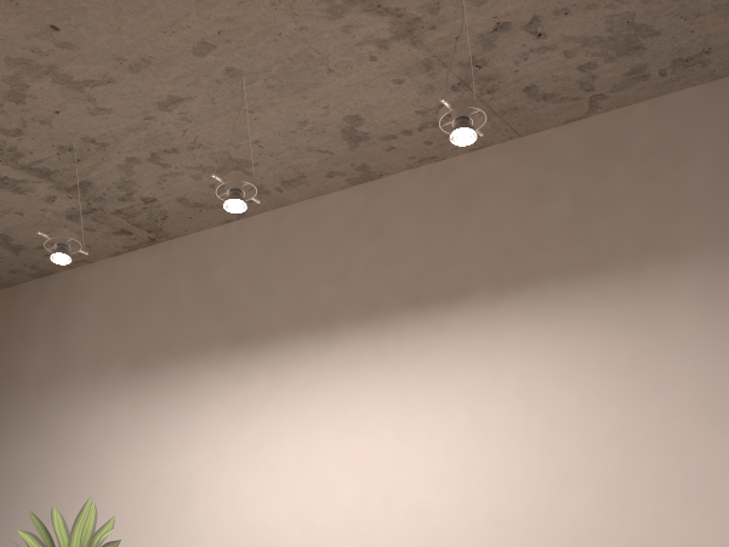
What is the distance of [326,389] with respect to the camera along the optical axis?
4098 mm

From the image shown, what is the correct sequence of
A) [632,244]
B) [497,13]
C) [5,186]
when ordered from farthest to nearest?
[5,186] > [632,244] > [497,13]

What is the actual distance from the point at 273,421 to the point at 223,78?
4.42 feet

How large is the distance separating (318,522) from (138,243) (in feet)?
5.54

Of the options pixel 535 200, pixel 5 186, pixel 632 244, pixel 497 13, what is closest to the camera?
pixel 497 13

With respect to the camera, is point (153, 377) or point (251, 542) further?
point (153, 377)

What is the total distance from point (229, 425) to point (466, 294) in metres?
1.16

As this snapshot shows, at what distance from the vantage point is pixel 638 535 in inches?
127

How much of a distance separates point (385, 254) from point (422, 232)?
18 cm

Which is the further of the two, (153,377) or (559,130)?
(153,377)

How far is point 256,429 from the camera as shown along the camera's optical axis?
4.24 meters

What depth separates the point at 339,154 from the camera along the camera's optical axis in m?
4.11

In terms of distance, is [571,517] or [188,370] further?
[188,370]

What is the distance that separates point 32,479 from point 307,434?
5.30 feet

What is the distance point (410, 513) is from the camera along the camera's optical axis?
12.2 feet

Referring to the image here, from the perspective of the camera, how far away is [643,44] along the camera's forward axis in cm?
342

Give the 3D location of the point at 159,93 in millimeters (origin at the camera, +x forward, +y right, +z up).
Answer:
(3735, -694, 600)

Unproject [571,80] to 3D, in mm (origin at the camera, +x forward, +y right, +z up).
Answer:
(3612, 678, 622)

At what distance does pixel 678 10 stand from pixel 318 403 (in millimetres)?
1872

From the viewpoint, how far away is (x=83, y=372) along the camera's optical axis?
16.2 feet

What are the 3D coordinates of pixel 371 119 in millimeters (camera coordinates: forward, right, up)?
(3865, 26, 534)

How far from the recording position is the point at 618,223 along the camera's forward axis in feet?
11.9

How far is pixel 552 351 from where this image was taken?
11.8 feet
